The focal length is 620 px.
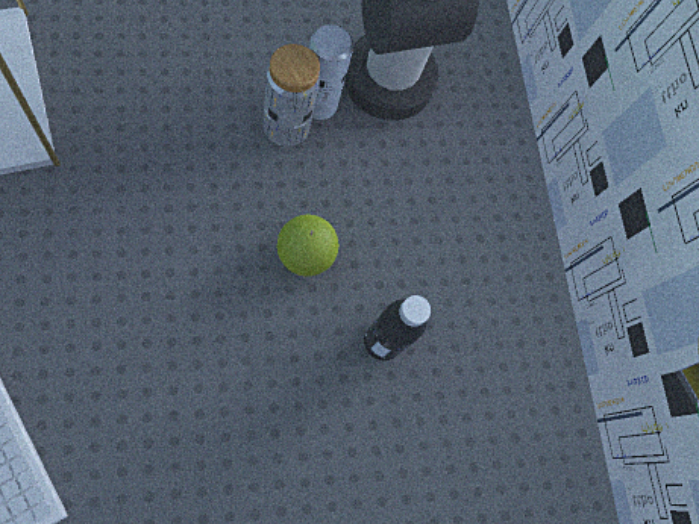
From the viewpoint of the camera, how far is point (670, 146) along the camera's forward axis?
1042 millimetres

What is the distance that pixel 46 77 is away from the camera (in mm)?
825

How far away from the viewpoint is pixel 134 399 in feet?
2.31

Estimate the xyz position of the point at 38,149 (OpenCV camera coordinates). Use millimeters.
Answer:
(-399, -145, 774)

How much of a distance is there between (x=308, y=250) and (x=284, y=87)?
0.636ft

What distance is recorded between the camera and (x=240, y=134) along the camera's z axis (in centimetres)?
84.8

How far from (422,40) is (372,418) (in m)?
0.46

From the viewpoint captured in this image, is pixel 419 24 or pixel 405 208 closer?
pixel 419 24

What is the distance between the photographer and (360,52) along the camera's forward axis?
34.86 inches

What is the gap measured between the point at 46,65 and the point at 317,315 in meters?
0.51

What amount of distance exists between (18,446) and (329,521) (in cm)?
35.9

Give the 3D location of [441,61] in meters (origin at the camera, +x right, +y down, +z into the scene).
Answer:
(0.136, -0.298, 0.949)

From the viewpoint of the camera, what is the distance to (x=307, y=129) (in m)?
0.83

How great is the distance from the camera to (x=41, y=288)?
0.73 m

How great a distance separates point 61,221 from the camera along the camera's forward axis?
76.0cm
